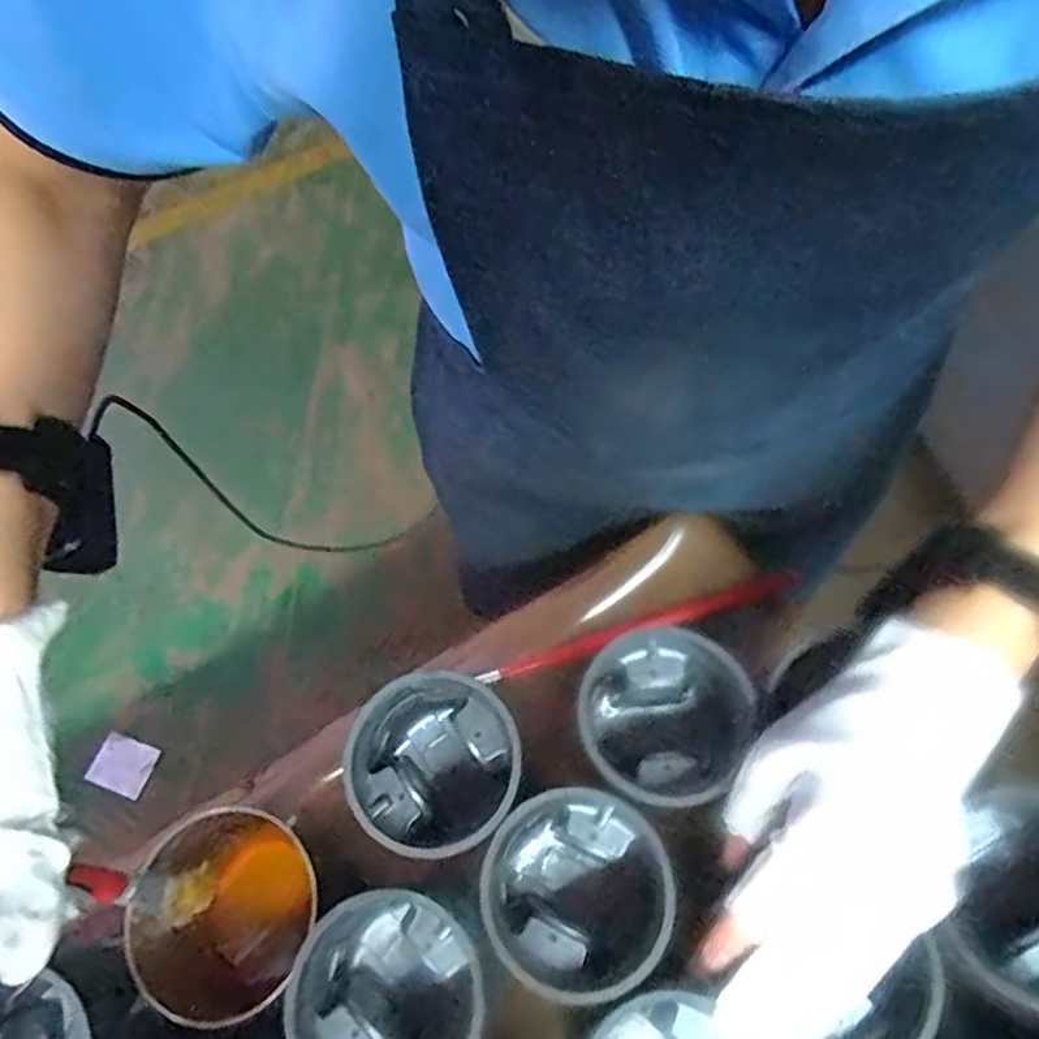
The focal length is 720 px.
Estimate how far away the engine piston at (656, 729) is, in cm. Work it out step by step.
Edges: (666, 626), (666, 809)
True size: about 10.2 cm
Size in the image = 809 - 626 = 183 px
Depth = focal length * true size / size in the image = 720 * 10.2 / 183 = 40.1 cm
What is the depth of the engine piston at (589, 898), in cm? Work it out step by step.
Edges: (577, 787), (577, 1007)
True size: about 11.3 cm
Size in the image = 1007 - 787 = 220 px
Depth = focal length * true size / size in the image = 720 * 11.3 / 220 = 37.0 cm
